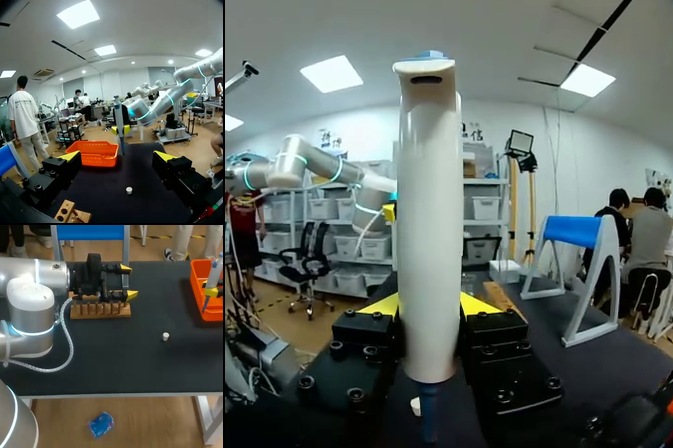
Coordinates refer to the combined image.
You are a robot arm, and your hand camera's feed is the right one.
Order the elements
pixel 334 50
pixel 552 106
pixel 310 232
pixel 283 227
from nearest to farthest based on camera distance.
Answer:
pixel 334 50 < pixel 310 232 < pixel 283 227 < pixel 552 106

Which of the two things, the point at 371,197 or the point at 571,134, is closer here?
the point at 371,197

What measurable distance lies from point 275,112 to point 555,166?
435.5 cm

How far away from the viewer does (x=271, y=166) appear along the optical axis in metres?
0.50

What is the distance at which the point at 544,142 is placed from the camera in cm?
259.7

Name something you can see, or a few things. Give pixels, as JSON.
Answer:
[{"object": "pipette", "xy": [429, 225]}]

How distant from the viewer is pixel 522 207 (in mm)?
2587

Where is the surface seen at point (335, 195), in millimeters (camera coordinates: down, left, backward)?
(-382, 1524, -2539)

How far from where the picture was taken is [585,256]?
5.250ft

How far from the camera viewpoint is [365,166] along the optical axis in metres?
2.10

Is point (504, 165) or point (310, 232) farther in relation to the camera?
point (504, 165)

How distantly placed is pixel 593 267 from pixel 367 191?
0.57 m

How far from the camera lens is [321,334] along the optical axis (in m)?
1.38

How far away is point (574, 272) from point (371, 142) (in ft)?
11.28

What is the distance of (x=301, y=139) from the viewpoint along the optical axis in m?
0.55

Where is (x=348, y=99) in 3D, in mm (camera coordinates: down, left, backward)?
(-1746, 1361, -2308)

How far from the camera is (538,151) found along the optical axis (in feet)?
8.53

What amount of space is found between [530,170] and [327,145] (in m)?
2.78
